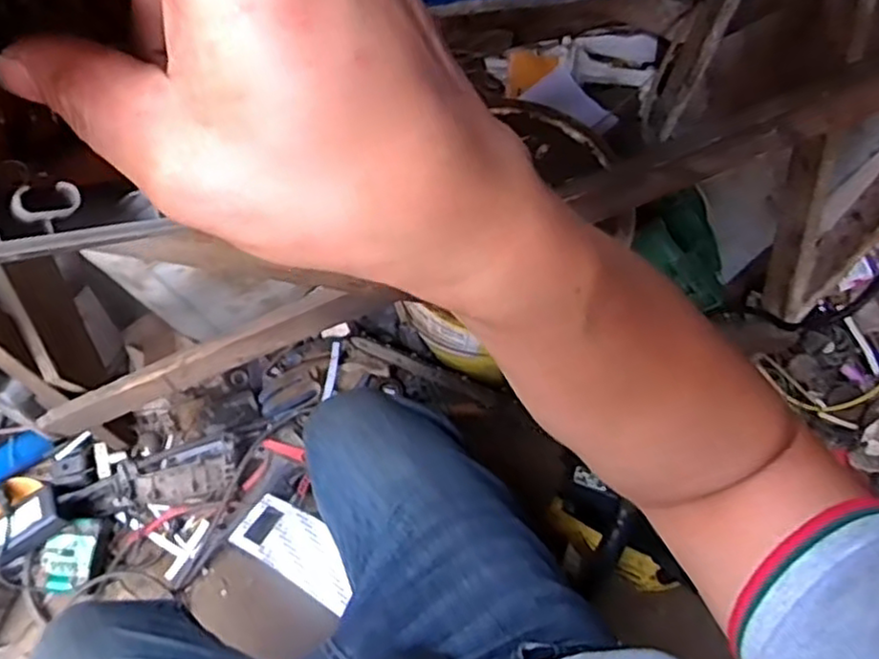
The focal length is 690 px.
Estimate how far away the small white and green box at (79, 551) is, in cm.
93.5
